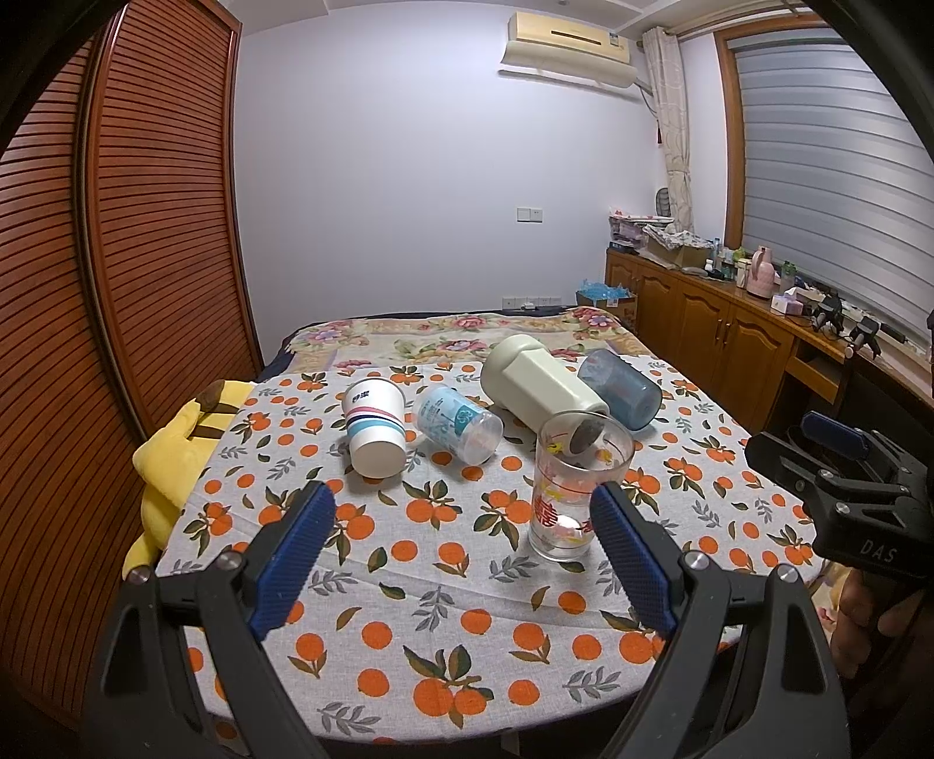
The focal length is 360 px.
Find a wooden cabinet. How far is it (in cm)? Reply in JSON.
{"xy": [730, 333], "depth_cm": 127.6}
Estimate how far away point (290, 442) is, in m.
0.370
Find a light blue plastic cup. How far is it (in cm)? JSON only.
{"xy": [457, 424], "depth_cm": 32.9}
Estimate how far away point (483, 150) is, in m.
1.837
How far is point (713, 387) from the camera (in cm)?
142.7
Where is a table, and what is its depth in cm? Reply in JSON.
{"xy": [467, 584], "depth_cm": 23.2}
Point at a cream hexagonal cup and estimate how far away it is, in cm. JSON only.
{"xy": [540, 386], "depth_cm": 35.3}
